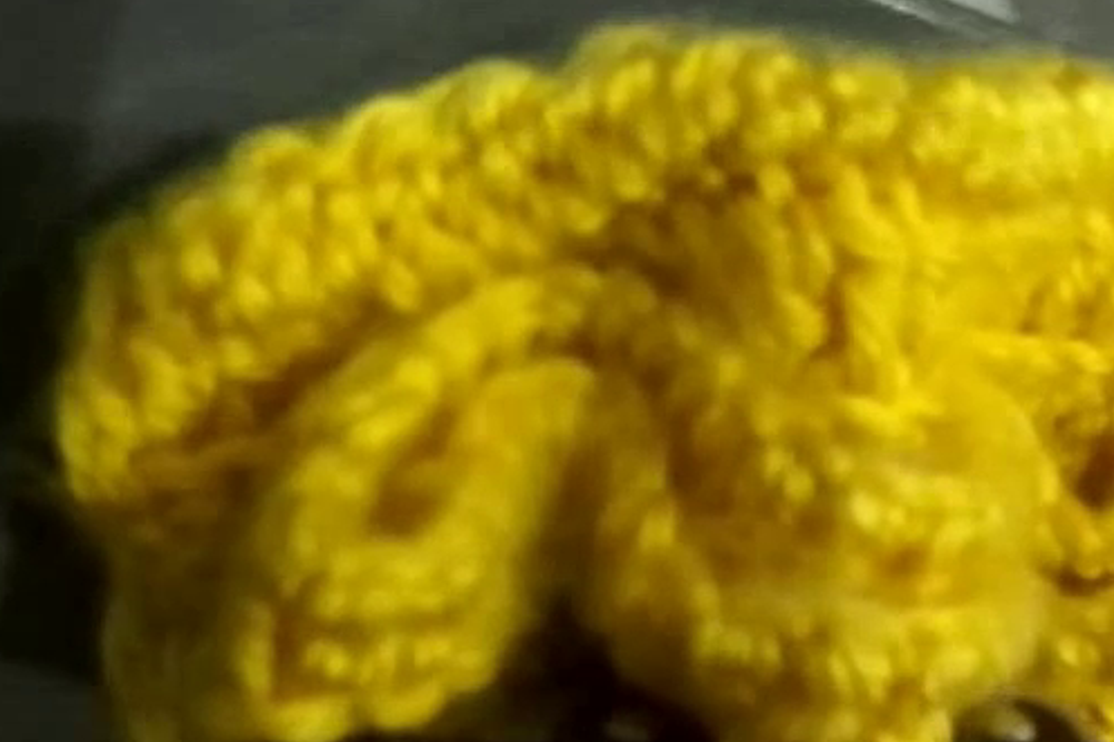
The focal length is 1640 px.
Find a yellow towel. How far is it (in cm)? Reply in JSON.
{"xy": [695, 346], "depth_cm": 12.7}
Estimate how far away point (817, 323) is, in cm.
12.6
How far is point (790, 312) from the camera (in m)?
0.13
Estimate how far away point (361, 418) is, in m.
0.12
